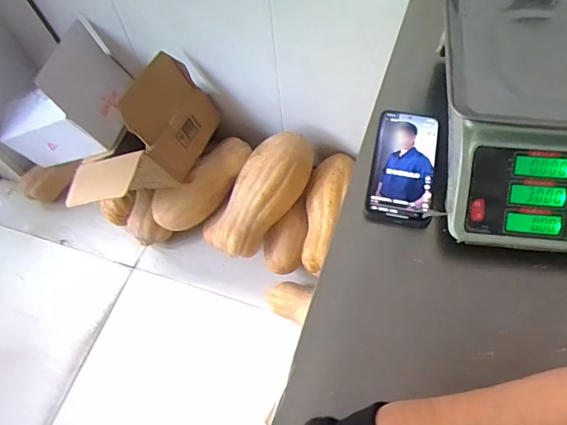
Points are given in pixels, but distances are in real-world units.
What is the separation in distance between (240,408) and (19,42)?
1.304 meters

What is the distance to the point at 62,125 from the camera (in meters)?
1.232

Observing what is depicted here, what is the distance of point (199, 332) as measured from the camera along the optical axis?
1477mm

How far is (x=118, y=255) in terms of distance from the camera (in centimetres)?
141.4

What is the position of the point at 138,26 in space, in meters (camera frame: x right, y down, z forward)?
(-0.350, -0.451, 1.106)

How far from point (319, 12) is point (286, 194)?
44.9 cm

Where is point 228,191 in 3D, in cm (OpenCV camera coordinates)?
(-14.9, -5.8, 123.6)

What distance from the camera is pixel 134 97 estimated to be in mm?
1070

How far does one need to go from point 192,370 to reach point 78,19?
1.061 meters

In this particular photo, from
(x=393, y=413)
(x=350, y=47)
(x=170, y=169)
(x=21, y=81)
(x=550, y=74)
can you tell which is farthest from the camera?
(x=21, y=81)

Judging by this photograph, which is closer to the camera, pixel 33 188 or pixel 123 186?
pixel 123 186

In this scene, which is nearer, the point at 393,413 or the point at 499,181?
the point at 393,413

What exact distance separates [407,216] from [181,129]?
2.639ft

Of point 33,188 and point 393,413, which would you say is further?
point 33,188

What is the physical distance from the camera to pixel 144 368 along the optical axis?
1.376 m

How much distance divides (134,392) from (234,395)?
0.319m

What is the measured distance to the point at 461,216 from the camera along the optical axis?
476mm

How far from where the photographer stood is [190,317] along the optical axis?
147.4cm

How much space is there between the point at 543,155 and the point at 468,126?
0.269 feet

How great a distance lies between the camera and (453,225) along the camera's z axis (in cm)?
48.0

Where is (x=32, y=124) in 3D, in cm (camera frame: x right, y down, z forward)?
(-65.3, -23.0, 120.8)

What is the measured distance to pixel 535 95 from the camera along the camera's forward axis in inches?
17.81

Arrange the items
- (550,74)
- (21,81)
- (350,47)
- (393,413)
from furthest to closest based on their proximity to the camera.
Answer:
(21,81) > (350,47) > (550,74) > (393,413)
